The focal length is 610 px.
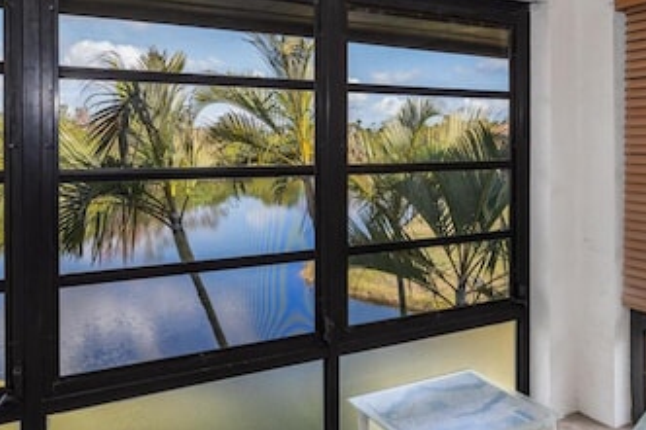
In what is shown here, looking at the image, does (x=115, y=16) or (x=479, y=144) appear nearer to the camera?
(x=115, y=16)

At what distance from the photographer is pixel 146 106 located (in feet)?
7.28

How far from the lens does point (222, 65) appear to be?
92.4 inches

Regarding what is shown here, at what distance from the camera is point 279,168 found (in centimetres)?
249

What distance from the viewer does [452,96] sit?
288cm

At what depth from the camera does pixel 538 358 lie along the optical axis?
320 centimetres

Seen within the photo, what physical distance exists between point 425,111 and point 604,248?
1105 millimetres

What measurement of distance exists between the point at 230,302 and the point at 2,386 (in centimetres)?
82

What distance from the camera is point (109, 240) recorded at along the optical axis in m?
2.20

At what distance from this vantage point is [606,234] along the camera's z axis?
9.79ft

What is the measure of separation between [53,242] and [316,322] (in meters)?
1.11

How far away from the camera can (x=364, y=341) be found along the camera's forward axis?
275 centimetres

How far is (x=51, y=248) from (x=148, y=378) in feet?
1.97

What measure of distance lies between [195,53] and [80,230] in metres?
0.77

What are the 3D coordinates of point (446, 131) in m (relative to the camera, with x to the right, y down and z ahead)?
(0.59, -0.40, 2.90)

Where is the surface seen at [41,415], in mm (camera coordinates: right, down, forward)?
(-949, 669, 2124)

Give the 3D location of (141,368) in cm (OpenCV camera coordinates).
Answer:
(-66, 55, 229)

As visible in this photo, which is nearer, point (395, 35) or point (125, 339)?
point (125, 339)

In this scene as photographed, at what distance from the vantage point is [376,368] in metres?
2.83

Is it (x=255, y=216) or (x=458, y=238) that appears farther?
(x=458, y=238)

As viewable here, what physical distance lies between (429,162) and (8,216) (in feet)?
5.81
